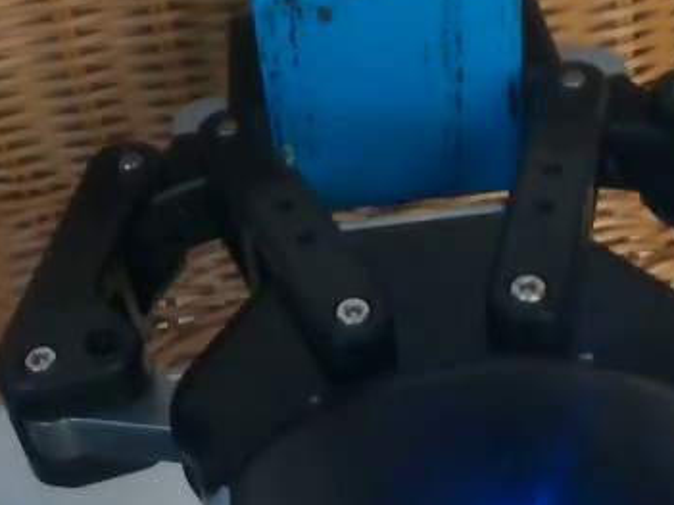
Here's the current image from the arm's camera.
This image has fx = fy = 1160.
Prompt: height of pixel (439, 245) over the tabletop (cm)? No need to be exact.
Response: ~18 cm

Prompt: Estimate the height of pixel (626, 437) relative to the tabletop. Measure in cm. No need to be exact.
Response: ~22 cm

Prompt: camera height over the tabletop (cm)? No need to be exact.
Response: ~31 cm

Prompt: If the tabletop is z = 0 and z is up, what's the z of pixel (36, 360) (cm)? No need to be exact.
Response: ~18 cm

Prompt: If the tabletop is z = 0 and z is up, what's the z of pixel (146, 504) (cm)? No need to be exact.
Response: ~0 cm

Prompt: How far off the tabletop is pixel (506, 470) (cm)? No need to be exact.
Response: ~23 cm

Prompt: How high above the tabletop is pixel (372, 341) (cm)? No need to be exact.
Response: ~20 cm

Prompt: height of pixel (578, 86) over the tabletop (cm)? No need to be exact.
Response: ~15 cm

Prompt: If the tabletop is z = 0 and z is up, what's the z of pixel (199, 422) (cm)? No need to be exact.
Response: ~20 cm

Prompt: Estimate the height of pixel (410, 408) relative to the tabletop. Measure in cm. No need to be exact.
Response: ~22 cm

